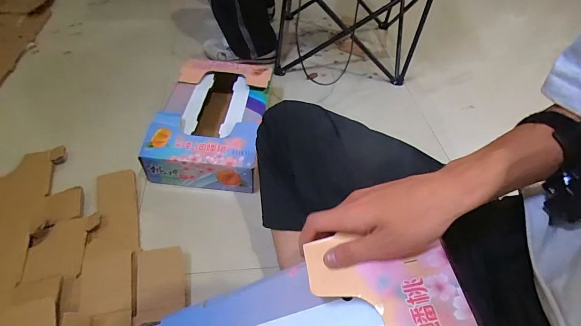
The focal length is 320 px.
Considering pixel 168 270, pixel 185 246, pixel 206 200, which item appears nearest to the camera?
pixel 168 270

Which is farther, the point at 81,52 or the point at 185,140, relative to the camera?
the point at 81,52

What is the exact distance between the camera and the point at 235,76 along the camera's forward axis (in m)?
0.912

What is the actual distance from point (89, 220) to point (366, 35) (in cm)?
121.6

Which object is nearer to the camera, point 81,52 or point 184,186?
point 184,186

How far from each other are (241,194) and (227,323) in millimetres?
384

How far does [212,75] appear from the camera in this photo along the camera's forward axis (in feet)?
2.925

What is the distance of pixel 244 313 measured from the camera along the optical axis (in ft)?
1.285

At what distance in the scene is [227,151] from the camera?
0.717 metres

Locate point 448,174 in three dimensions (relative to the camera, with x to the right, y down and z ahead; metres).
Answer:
(0.148, 0.011, 0.305)

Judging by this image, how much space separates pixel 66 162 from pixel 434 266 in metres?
0.825

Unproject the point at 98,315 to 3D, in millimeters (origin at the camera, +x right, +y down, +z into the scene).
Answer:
(-312, 247, 526)

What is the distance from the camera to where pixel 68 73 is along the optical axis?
1105 mm

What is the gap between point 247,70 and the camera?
91.4 cm

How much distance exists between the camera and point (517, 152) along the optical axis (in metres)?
0.298

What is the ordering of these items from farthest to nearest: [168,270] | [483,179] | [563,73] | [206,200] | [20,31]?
[20,31] → [206,200] → [168,270] → [563,73] → [483,179]

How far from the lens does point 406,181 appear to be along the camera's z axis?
0.317 m

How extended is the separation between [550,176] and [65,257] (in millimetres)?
744

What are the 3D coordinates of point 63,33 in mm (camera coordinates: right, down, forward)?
(-760, -433, 1089)

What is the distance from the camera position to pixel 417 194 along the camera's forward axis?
0.299m

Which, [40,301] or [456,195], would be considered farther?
[40,301]

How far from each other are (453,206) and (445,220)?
15 millimetres

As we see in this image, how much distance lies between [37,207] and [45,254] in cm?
15.5
